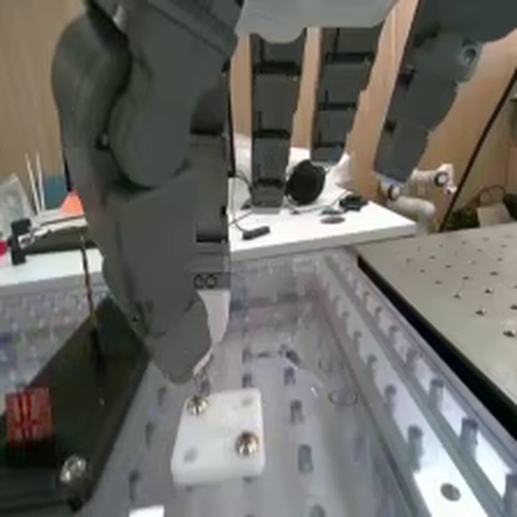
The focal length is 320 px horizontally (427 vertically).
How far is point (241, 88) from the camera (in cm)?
252.3
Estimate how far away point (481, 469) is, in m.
0.165
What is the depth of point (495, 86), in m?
2.585
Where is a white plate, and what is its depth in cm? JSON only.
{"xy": [208, 460], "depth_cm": 19.0}
